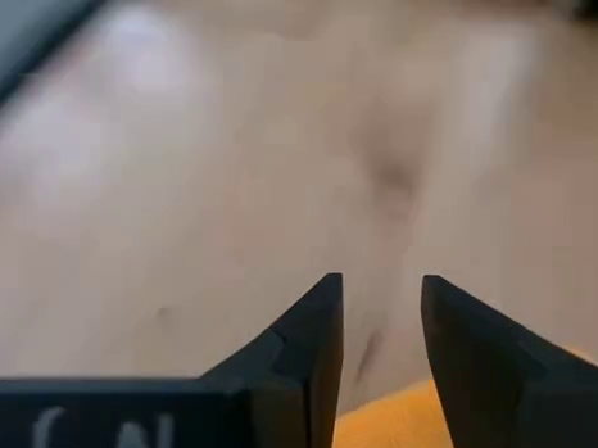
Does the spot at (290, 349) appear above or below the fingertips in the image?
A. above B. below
B
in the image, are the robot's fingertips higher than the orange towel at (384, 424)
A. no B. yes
B
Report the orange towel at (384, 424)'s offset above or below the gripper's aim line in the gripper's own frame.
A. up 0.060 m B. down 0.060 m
B
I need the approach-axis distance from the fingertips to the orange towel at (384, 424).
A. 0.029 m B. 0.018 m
B
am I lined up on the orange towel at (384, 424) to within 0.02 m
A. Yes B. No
B
